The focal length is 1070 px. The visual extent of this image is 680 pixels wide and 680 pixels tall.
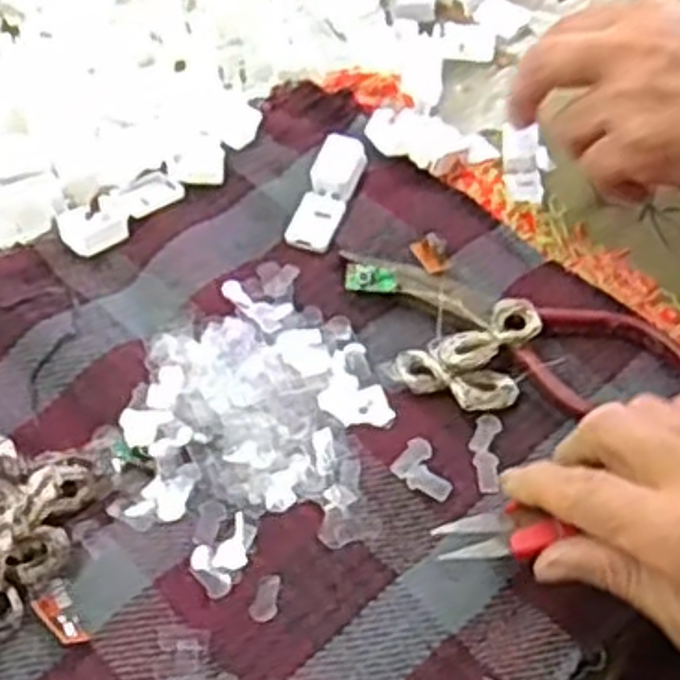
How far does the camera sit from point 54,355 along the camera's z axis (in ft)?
1.45

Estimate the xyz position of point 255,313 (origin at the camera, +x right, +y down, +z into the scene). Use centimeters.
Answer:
(-3.4, -1.0, 45.5)

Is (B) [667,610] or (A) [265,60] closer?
(B) [667,610]

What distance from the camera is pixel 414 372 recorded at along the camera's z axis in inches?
16.93

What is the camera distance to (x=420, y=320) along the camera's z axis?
1.481 ft

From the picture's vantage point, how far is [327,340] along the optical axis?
44.6 centimetres

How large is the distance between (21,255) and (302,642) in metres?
0.21

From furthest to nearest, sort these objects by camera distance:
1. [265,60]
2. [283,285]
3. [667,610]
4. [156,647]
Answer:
[265,60], [283,285], [156,647], [667,610]

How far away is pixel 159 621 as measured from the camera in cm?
37.5

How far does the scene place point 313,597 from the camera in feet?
1.25

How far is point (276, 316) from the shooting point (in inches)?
17.85

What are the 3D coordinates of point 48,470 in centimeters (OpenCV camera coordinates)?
(-10.4, 4.8, 39.3)

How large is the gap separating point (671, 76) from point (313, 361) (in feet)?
0.62

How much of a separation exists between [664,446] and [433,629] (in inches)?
4.11

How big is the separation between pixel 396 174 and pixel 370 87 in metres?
0.06

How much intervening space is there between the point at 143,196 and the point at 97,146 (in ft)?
0.15

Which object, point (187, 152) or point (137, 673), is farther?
point (187, 152)

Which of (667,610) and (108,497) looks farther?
(108,497)

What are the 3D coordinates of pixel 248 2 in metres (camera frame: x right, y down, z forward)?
(-0.046, -0.173, 0.587)

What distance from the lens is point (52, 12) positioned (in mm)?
588

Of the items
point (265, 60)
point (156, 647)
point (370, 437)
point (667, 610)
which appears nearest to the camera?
point (667, 610)

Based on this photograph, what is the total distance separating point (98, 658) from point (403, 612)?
107 millimetres

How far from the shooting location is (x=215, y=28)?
580mm
